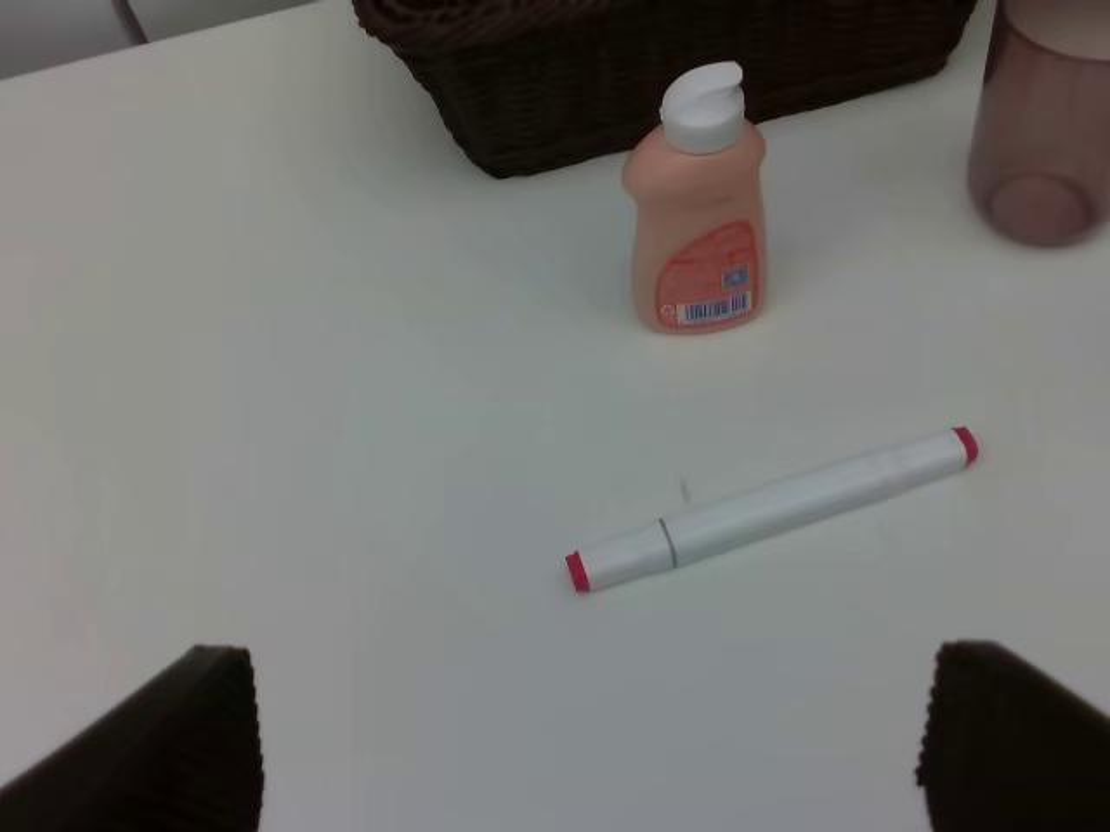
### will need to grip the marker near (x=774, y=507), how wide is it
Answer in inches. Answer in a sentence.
Edge to edge, the marker near (x=774, y=507) spans 0.7in.

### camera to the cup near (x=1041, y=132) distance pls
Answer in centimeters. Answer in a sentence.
Relative to the camera, the cup near (x=1041, y=132) sits at a depth of 40.4cm.

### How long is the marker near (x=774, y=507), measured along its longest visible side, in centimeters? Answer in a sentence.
The actual length of the marker near (x=774, y=507) is close to 15.6cm.

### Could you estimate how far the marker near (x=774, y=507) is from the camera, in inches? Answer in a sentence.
The distance between the lens and the marker near (x=774, y=507) is 15.1in.

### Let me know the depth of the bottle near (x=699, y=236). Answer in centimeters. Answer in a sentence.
The bottle near (x=699, y=236) lies at roughly 40.1cm from the camera.

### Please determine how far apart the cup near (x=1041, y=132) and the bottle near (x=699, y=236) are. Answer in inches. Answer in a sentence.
A straight line from the cup near (x=1041, y=132) to the bottle near (x=699, y=236) would be 5.3in long.

